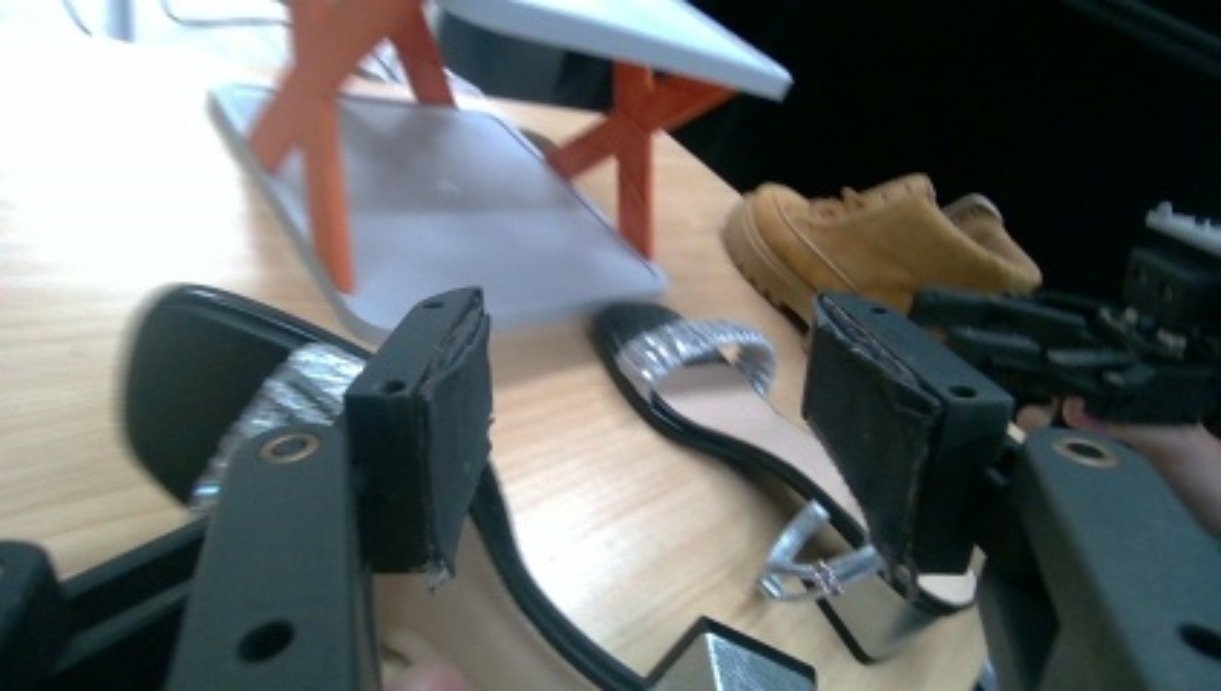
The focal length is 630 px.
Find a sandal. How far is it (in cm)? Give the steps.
Pixel: (663, 378)
Edge pixels: (623, 304), (911, 632)
Size in pixels = √((911 − 623)² + (632 − 304)²) = 436 px
True size ≈ 23.2 cm
Depth = focal length × true size ÷ size in pixels = 630 × 23.2 ÷ 436 = 33.5 cm
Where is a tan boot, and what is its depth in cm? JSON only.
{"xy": [876, 246], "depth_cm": 43.1}
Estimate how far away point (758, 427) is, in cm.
35.5
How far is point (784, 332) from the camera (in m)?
0.507
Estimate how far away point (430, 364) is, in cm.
8.2
